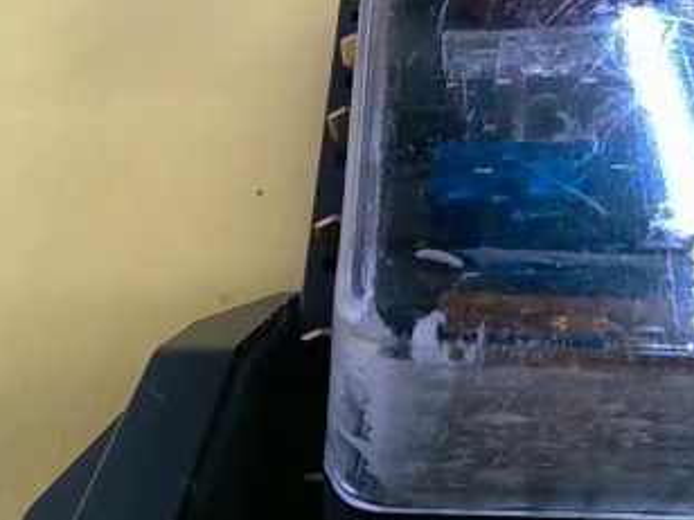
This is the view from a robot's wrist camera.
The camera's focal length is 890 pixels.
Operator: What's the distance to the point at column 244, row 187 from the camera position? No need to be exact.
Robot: 12 centimeters
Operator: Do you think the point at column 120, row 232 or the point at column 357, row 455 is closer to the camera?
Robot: The point at column 357, row 455
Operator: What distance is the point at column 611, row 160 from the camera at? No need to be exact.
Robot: 7 centimeters
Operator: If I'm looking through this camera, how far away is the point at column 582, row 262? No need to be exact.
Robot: 6 centimeters
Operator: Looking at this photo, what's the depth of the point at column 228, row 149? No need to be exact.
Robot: 13 centimeters
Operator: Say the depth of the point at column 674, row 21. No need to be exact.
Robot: 8 centimeters
